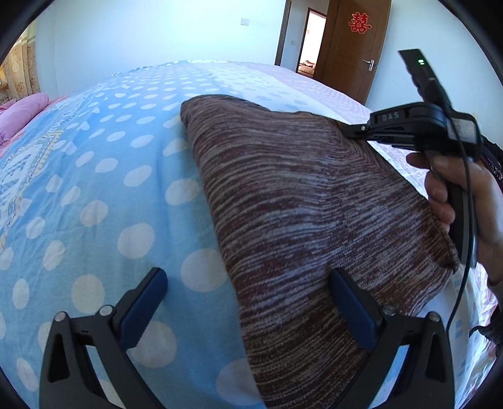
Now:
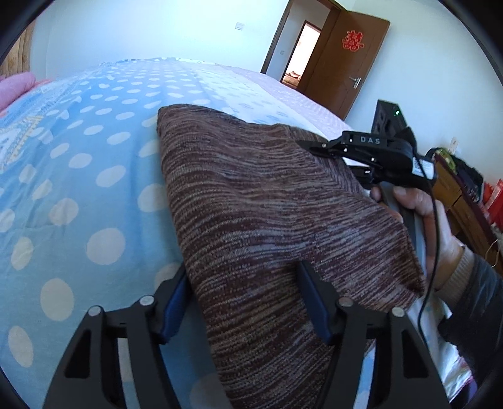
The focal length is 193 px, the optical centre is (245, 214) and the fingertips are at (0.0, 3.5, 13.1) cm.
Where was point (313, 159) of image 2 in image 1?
[339, 139]
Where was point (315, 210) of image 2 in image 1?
[344, 188]
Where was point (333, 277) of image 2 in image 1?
[365, 256]
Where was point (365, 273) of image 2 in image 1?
[396, 251]
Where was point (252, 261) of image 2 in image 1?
[291, 241]
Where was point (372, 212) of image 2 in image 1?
[399, 188]
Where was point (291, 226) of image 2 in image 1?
[322, 206]
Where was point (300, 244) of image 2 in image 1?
[330, 224]
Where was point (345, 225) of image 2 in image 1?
[373, 202]
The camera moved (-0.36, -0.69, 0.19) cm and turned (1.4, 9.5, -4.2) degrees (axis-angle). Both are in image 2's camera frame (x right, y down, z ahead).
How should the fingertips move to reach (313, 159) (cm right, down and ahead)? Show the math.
In image 1: (339, 139)
Lens distortion: too large to triangulate
Depth ≈ 19.7 cm
Right of the camera ≈ 7.5 cm
Down from the camera ≈ -6.1 cm
Offset = (right, down, depth) − fingertips = (7.5, -6.1, 19.7) − (0.0, 3.5, 13.1) = (7.5, -9.6, 6.6) cm
Would closing now pinch that exact spot? no
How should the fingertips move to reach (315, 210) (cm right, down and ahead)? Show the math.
In image 1: (344, 188)
Lens distortion: too large to triangulate
Depth ≈ 14.7 cm
Right of the camera ≈ 5.6 cm
Down from the camera ≈ -0.3 cm
Offset = (right, down, depth) − fingertips = (5.6, -0.3, 14.7) − (0.0, 3.5, 13.1) = (5.6, -3.8, 1.6) cm
Would closing now pinch that exact spot? no
